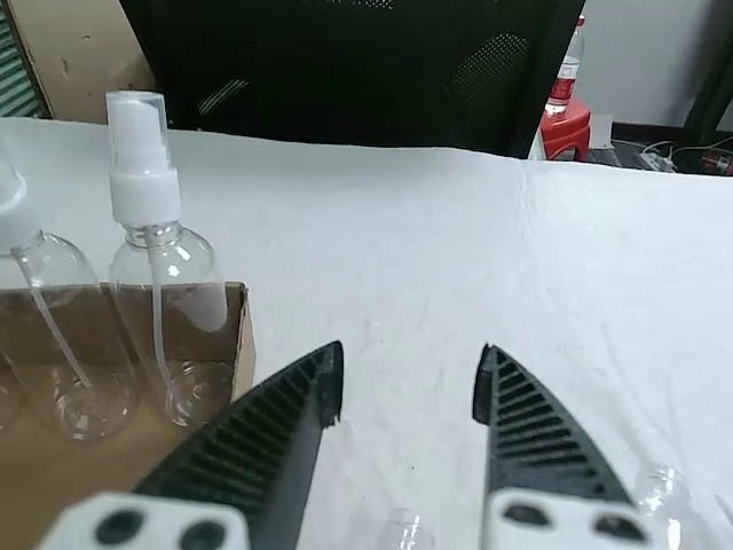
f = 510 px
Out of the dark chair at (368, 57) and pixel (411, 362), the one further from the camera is the dark chair at (368, 57).
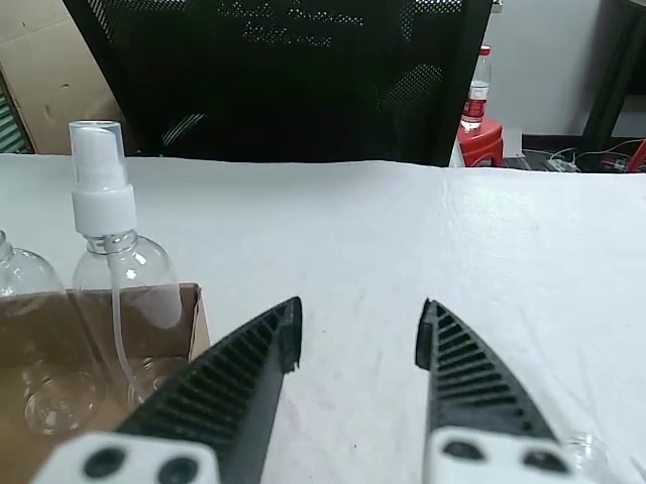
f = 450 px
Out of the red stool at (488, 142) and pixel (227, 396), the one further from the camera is the red stool at (488, 142).
